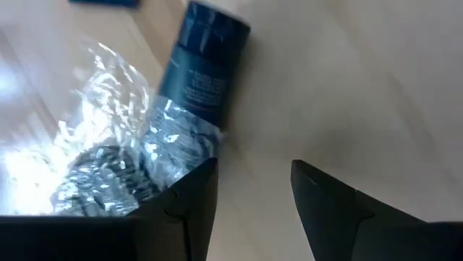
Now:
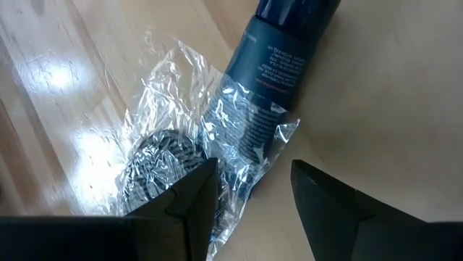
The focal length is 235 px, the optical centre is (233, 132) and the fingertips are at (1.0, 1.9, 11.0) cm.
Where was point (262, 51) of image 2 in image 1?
[185, 76]
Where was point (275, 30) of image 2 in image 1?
[195, 56]
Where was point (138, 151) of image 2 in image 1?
[74, 169]
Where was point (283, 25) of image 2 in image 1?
[203, 51]
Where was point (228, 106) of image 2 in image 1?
[166, 125]
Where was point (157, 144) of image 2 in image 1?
[96, 162]
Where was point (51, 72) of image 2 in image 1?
out of view
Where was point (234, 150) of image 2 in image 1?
[178, 169]
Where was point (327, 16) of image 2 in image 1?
[241, 42]
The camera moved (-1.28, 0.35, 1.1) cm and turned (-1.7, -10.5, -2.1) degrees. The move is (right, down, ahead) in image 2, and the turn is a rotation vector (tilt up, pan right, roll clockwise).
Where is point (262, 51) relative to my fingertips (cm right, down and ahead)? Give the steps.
In image 1: (185, 76)
Lens distortion: small
Without the rotation = (185, 76) rotated by (1.7, 10.5, 2.1) degrees = (231, 69)
Disparity in x = 231 − 262 = -31 px
Pixels from centre = 231 − 233 = -2 px
Depth = (focal length × move right − pixels from centre × move ahead) ÷ disparity = (235 × (-1.28) − (-2) × 1.1) ÷ (-31) = (-300.8 − (-2.2)) ÷ (-31) = -298.6 ÷ (-31) = 9.6 cm
Right of the camera = (x − centre x) × depth ÷ focal length = (262 − 233) × 9.6 ÷ 235 = 1.2 cm
Down from the camera = (y − centre y) × depth ÷ focal length = (51 − 132) × 9.6 ÷ 235 = -3.3 cm
From the fingertips = (right, down, depth) − fingertips = (1.2, -3.3, 9.6) − (1.0, 1.9, 11.0) = (0.2, -5.2, -1.4) cm
If I closed now, would that point be between the fingertips? no
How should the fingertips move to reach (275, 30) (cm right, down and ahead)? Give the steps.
In image 1: (195, 56)
Lens distortion: small
Without the rotation = (195, 56) rotated by (1.7, 10.5, 2.1) degrees = (241, 49)
Disparity in x = 241 − 275 = -34 px
Pixels from centre = 241 − 233 = 8 px
Depth = (focal length × move right − pixels from centre × move ahead) ÷ disparity = (235 × (-1.28) − 8 × 1.1) ÷ (-34) = (-300.8 − 8.8) ÷ (-34) = -309.6 ÷ (-34) = 9.1 cm
Right of the camera = (x − centre x) × depth ÷ focal length = (275 − 233) × 9.1 ÷ 235 = 1.6 cm
Down from the camera = (y − centre y) × depth ÷ focal length = (30 − 132) × 9.1 ÷ 235 = -3.9 cm
From the fingertips = (right, down, depth) − fingertips = (1.6, -3.9, 9.1) − (1.0, 1.9, 11.0) = (0.6, -5.8, -1.9) cm
If I closed now, would that point be between the fingertips? no
